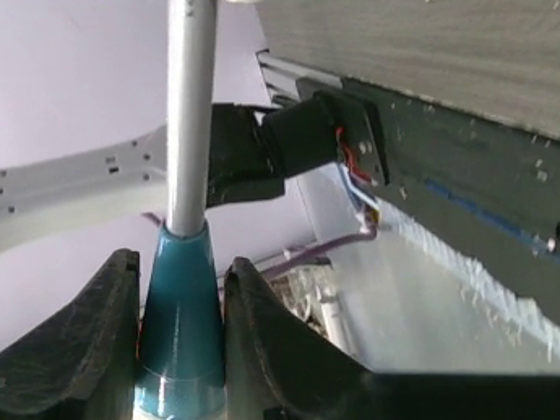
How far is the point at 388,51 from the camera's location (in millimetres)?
426

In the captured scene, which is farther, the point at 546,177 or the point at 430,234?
the point at 430,234

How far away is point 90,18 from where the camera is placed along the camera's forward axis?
788 mm

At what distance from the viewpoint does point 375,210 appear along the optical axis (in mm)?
597

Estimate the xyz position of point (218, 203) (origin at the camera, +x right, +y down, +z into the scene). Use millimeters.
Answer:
(-54, -6, 543)

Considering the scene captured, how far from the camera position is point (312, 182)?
2.717 feet

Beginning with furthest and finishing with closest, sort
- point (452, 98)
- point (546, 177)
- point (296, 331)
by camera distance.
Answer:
point (452, 98) > point (546, 177) > point (296, 331)

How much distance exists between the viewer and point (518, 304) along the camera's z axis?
1.260ft

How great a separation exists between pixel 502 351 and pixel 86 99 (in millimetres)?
603

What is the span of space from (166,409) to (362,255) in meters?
0.603

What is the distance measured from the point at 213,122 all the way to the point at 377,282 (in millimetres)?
268

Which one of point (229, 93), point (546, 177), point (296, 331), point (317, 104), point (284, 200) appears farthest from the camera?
point (284, 200)

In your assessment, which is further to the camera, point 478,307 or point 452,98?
point 478,307

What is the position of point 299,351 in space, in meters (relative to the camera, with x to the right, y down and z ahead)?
(0.002, 0.019, 0.087)

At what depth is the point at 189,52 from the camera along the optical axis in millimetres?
89

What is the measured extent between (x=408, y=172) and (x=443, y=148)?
7.2cm

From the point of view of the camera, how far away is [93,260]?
2.901ft

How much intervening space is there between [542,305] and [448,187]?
9.4cm

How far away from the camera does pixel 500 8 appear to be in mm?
287

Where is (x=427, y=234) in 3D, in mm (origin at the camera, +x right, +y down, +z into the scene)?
(106, 17, 484)

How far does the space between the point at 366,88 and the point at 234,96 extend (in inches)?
15.67

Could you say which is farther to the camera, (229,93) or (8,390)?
(229,93)

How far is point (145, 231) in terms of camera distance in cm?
88.8
